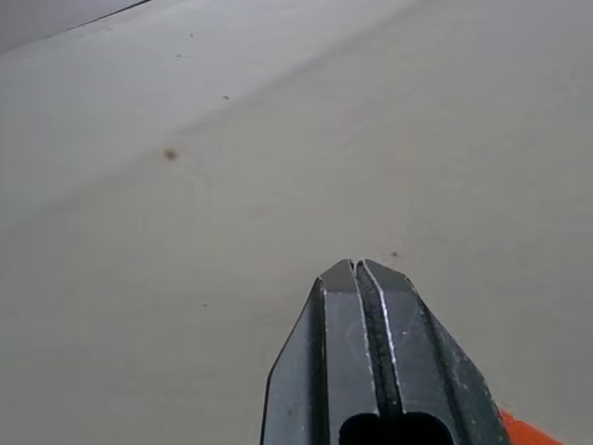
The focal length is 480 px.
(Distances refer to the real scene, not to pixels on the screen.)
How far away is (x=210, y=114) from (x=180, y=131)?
0.010 meters

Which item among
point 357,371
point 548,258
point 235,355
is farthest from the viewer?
point 548,258

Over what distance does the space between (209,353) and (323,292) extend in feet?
0.095

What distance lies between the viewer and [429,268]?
0.353ft

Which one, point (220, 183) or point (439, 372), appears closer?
point (439, 372)

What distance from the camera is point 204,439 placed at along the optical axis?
8.2cm

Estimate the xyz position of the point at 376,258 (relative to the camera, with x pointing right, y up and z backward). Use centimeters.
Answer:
(1.8, -0.8, -10.9)

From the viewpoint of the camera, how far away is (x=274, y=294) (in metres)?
0.101

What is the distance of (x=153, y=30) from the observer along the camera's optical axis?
0.151 m

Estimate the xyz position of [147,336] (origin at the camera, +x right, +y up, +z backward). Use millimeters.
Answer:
(-29, -22, -92)

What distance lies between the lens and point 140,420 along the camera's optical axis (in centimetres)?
8.2

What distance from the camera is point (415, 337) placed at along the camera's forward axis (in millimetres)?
67

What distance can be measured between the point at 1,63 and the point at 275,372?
0.122 m

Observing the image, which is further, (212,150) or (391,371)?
(212,150)

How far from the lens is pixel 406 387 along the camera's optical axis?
6.0cm

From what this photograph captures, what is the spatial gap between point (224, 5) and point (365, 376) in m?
0.143

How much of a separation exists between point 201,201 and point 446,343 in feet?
0.220

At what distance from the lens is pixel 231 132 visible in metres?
0.128

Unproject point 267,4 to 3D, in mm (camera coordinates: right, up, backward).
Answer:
(-10, 75, -167)

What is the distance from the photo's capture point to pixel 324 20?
0.164m

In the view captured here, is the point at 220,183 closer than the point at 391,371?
No

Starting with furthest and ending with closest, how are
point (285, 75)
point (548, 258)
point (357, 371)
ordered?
1. point (285, 75)
2. point (548, 258)
3. point (357, 371)
